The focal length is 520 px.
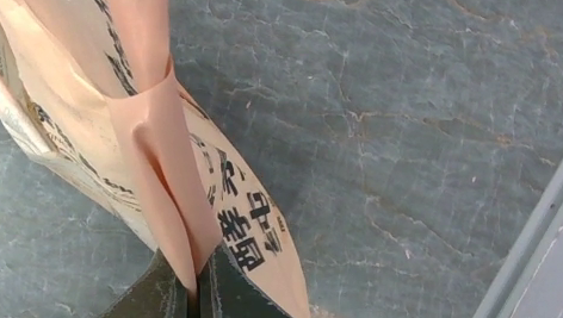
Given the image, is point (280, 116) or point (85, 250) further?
point (280, 116)

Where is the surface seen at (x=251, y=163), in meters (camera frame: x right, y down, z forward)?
(-0.026, 0.004, 0.417)

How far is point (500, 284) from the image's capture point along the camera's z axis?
1.487ft

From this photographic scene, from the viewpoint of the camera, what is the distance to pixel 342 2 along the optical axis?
1.466ft

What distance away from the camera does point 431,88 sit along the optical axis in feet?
1.496

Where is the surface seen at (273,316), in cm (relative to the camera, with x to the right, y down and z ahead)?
(-0.1, 2.6, 8.4)

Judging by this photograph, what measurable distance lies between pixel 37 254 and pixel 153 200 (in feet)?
1.081

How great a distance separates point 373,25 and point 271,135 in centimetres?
12.8

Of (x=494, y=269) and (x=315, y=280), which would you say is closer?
(x=315, y=280)

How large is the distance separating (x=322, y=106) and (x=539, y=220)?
209mm

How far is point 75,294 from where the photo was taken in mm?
378

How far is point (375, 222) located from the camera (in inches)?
17.11

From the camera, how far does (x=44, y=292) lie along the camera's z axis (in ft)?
1.224

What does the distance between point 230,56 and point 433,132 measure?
0.180 m

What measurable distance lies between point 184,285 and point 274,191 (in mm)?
322

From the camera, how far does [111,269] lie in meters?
0.386

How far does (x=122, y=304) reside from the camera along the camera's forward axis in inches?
3.41

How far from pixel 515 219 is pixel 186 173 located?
16.60 inches

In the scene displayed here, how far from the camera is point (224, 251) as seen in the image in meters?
0.118

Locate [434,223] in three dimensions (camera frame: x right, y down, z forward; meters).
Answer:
(0.124, 0.054, 0.445)

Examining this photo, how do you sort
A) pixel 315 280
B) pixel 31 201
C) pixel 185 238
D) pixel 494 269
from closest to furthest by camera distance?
pixel 185 238
pixel 31 201
pixel 315 280
pixel 494 269

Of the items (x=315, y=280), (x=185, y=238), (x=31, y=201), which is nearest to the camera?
(x=185, y=238)

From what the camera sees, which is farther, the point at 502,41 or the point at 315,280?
the point at 502,41
